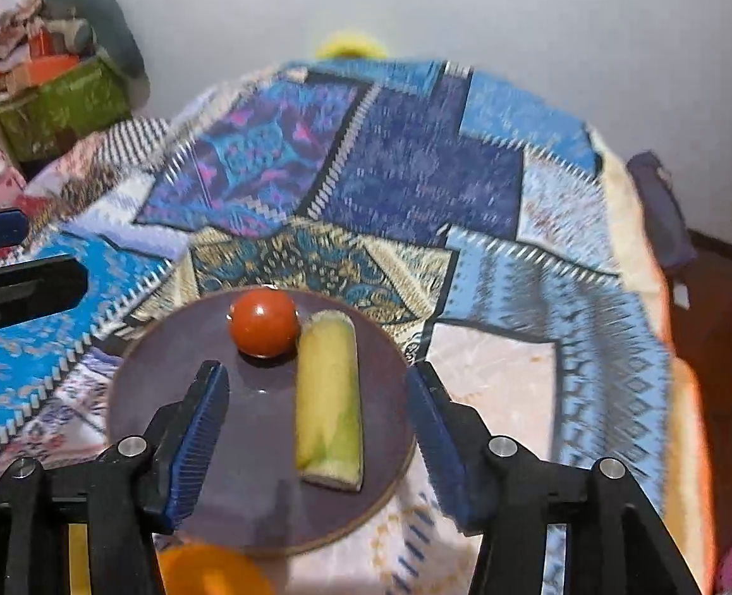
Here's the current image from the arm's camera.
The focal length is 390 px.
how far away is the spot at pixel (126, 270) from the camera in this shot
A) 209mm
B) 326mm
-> B)
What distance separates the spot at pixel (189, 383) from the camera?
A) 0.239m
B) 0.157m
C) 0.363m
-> A)
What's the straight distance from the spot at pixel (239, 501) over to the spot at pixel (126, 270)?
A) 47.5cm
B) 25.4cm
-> B)
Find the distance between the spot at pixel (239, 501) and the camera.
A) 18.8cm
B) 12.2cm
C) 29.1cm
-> A)
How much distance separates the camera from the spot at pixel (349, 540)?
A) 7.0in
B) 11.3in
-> A)
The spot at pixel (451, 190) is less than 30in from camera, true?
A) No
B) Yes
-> B)
